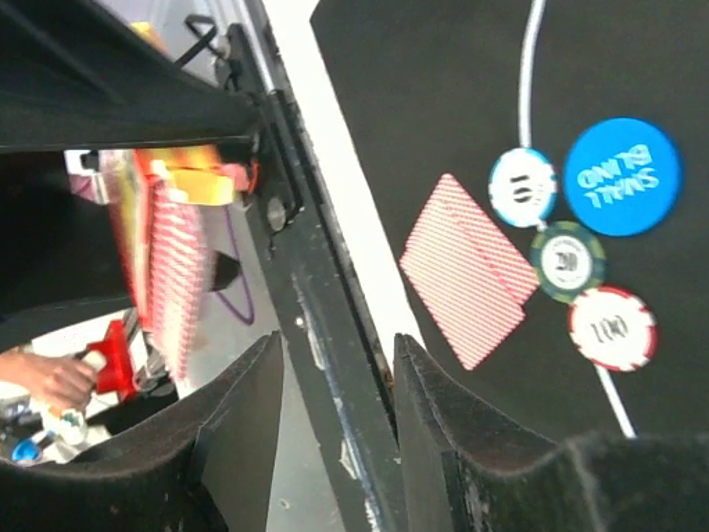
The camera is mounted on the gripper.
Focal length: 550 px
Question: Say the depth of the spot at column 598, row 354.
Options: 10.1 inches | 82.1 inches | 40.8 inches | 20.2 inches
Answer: 10.1 inches

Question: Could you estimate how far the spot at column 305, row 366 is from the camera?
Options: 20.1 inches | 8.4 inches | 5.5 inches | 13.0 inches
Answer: 20.1 inches

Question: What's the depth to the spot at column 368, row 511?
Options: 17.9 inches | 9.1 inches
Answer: 17.9 inches

